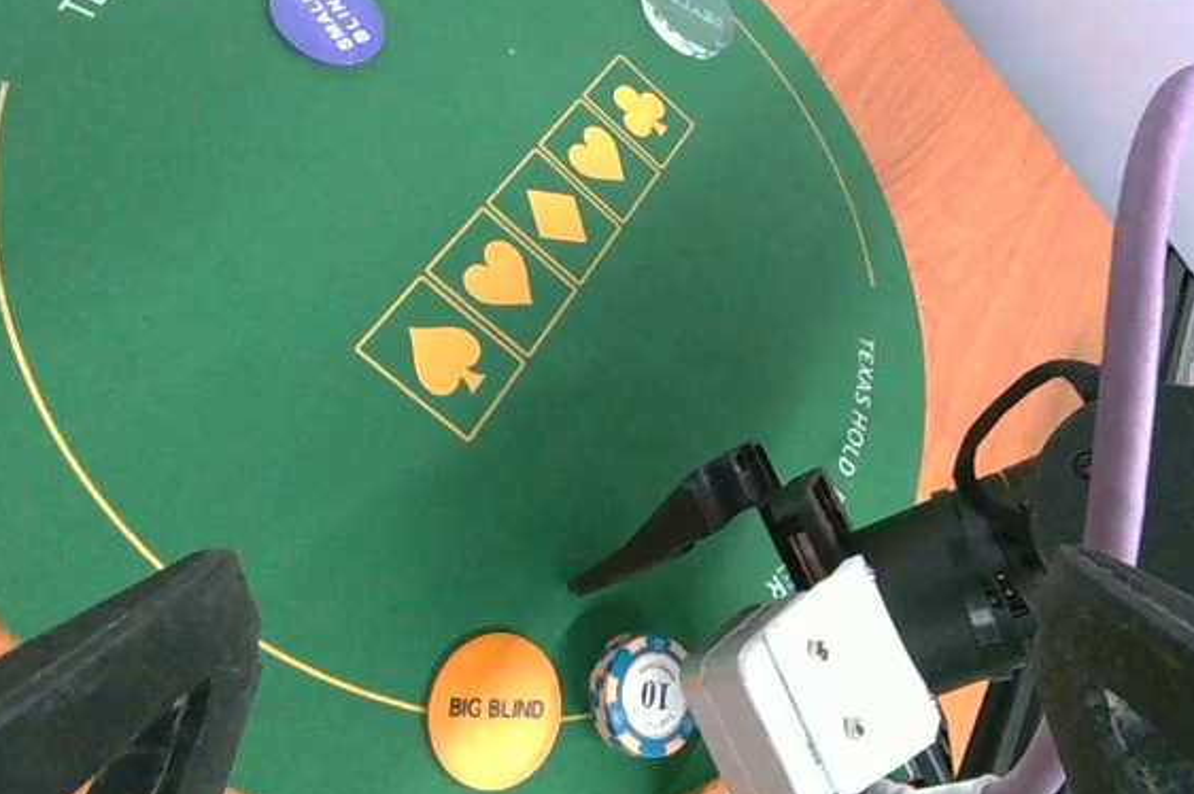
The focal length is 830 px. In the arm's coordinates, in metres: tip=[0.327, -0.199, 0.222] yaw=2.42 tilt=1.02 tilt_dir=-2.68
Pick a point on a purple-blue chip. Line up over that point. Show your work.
Purple-blue chip: pixel (326, 18)
Going straight down, the gripper lands at: (281, 677)
Offset right in the image ≈ -0.032 m (measured parallel to the ground, though from here the point appears right of the landing spot)
Offset up in the image ≈ 0.251 m
Image right, in the arm's axes = (cos(yaw), sin(yaw)) = (cos(2.42), sin(2.42)) = (-0.751, 0.661)
Image up, in the arm's axes = (-sin(yaw), cos(yaw)) = (-0.661, -0.751)
Move = offset right * image right + offset up * image up = -0.032 * (-0.751, 0.661) + 0.251 * (-0.661, -0.751) = (-0.142, -0.210) m
Goal = tip + move = (0.327, -0.199) + (-0.142, -0.210) = (0.185, -0.409) m
Distance to move = sqrt((-0.142)^2 + (-0.210)^2) = 0.254 m
Lined up already (within 0.02 m)? 0.254 >= 0.02, so no
